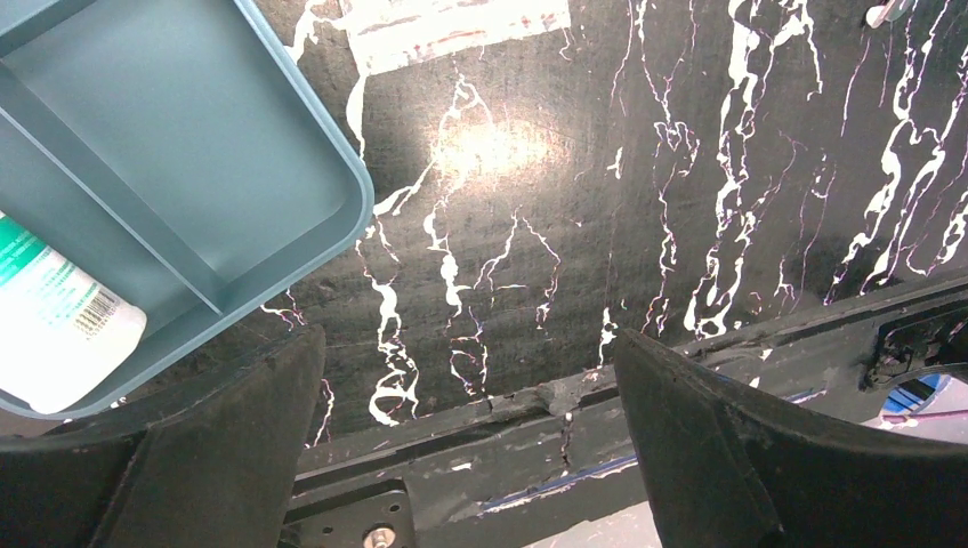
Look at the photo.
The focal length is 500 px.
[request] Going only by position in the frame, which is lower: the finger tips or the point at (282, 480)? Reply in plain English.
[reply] The point at (282, 480) is lower in the frame.
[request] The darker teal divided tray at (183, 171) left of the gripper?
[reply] Yep
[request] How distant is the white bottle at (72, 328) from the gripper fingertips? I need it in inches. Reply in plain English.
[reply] The distance separating the white bottle at (72, 328) from the fingertips is 5 inches.
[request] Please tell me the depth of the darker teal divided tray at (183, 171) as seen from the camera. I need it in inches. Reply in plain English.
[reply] Along the camera's viewing axis, the darker teal divided tray at (183, 171) is 7 inches out.
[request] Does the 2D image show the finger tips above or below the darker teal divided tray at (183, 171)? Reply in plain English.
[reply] In the 2D image, the finger tips are below the darker teal divided tray at (183, 171).
